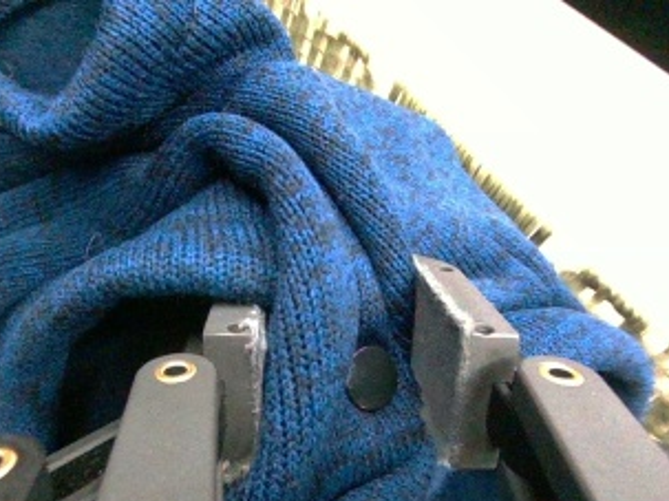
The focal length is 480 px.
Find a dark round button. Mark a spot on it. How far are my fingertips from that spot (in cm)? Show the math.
Where the fingertips would meet: pixel (336, 296), depth ≈ 11.4 cm
Dark round button: pixel (369, 376), depth ≈ 9.1 cm
Forward = object depth - fingertip depth = 9.1 - 11.4 = -2.3 cm
Right of the fingertips ≈ 0.4 cm
Down from the fingertips ≈ 1.4 cm
Total distance = sqrt(forward^2 + right^2 + down^2) = sqrt((-2.3)^2 + 0.4^2 + 1.4^2) = 2.7 cm
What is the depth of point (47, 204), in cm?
10.2
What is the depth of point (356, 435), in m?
0.087
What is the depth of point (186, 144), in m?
0.090
